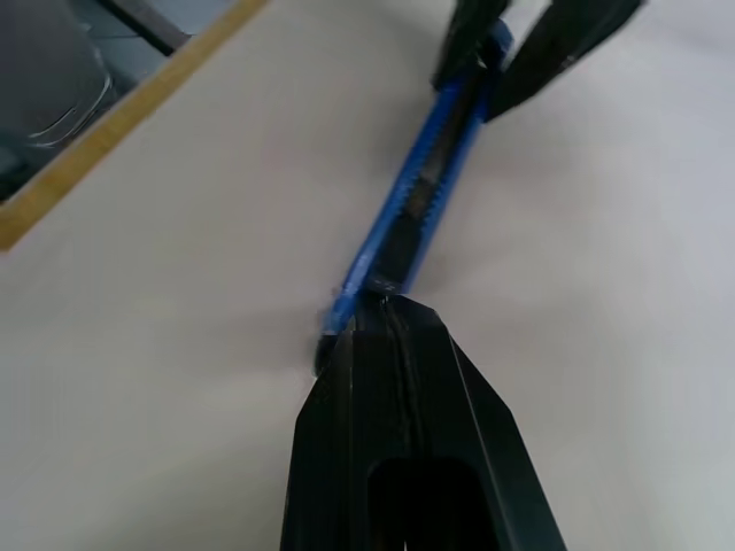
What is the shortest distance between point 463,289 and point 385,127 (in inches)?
1.89

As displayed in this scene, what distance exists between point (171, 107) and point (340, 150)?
4.2 centimetres

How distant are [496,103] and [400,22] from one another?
0.037 m

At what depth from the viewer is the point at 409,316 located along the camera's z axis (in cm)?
8.2

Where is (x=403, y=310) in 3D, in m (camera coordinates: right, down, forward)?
(0.008, 0.007, 0.087)

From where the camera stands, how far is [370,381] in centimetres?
6.5

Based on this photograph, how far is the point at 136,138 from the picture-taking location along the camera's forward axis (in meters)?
0.103

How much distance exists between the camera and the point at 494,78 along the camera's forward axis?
0.128m

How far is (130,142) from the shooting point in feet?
0.335

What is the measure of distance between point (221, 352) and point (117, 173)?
0.046m

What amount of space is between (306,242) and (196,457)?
0.052 meters

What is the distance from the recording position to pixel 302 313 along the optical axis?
10.5 centimetres

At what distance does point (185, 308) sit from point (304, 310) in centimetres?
2.6

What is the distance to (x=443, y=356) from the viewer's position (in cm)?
6.9

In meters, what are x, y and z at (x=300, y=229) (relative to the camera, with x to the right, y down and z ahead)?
(-0.014, -0.011, 0.109)

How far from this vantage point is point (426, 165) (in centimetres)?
11.8

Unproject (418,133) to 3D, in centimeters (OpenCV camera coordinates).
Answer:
(1.6, -3.8, 12.2)

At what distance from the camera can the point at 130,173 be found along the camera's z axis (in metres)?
0.101
